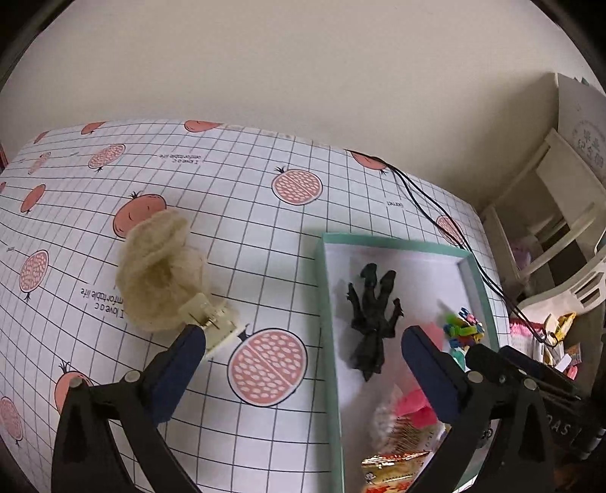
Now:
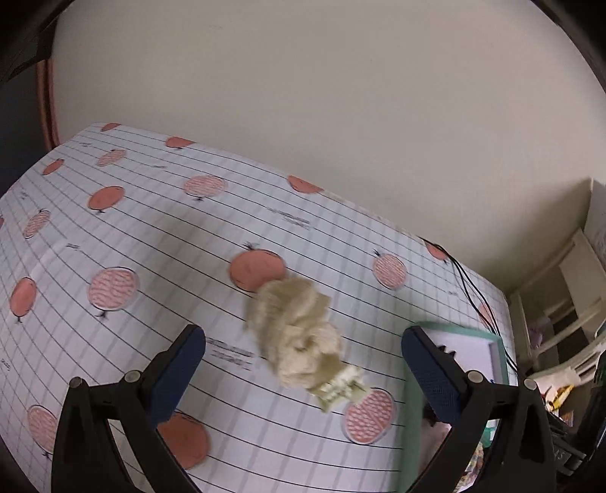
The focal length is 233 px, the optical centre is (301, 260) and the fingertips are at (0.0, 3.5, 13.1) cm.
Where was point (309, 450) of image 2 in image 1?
[191, 410]
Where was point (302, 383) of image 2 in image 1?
[161, 325]
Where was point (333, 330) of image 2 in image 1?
[194, 257]
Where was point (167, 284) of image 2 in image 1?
[67, 253]
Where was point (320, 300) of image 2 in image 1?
[176, 225]
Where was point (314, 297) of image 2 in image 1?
[170, 224]
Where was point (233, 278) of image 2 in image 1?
[116, 229]
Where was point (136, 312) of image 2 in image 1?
[46, 285]
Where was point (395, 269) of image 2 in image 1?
[304, 183]
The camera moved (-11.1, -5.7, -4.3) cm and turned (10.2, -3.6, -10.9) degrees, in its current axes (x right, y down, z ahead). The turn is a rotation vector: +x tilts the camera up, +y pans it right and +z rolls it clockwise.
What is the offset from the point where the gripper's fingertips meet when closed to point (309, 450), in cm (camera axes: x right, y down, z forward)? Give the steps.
Same point in image 1: (191, 410)
Lens distortion: too large to triangulate
Depth by eye ≈ 16.9 cm
Right of the camera ≈ 0.7 cm
Down from the camera ≈ 18.2 cm
Offset = (right, down, depth) − fingertips = (0.7, 18.2, 16.9) − (0.0, 3.5, 13.1) = (0.7, 14.7, 3.8) cm
Between the fingers? no
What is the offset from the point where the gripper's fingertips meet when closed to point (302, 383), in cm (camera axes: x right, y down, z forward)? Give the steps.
Same point in image 1: (161, 325)
Lens distortion: too large to triangulate
Depth by eye ≈ 19.3 cm
Right of the camera ≈ 0.0 cm
Down from the camera ≈ 11.3 cm
Offset = (right, down, depth) − fingertips = (0.0, 11.3, 19.3) − (0.0, 3.5, 13.1) = (0.0, 7.8, 6.2) cm
Between the fingers? no
